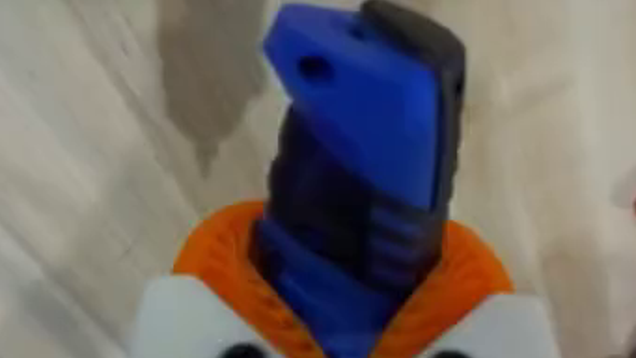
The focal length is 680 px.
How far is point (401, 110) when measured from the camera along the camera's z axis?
0.493ft

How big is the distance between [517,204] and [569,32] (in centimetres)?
11.6

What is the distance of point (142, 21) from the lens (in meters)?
0.320

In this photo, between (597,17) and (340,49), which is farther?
(597,17)

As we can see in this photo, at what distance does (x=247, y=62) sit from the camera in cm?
34.3

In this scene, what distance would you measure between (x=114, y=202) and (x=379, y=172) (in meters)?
0.243

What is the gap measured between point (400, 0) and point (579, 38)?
0.114m

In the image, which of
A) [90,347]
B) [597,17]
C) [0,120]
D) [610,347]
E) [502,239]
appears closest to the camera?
[0,120]

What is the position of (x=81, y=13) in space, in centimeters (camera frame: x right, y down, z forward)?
(-10.7, -7.5, 31.1)

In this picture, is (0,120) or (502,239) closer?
(0,120)

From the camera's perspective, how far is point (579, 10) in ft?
1.229

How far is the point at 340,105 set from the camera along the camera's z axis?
156mm

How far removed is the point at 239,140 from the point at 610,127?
23.4 centimetres

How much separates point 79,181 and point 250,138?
0.300 ft

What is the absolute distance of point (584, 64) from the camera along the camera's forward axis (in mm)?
395

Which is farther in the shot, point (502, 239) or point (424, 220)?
point (502, 239)

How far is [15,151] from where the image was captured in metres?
0.339

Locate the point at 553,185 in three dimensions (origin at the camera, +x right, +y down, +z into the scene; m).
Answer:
(0.153, 0.004, 0.440)

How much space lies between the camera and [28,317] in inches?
15.62

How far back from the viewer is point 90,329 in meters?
0.412

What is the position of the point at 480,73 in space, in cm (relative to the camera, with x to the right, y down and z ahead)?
(9.1, -5.9, 38.0)

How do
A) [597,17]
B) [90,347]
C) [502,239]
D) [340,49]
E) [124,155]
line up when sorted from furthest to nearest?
[502,239] → [90,347] → [597,17] → [124,155] → [340,49]

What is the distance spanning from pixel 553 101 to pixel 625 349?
10.79 inches
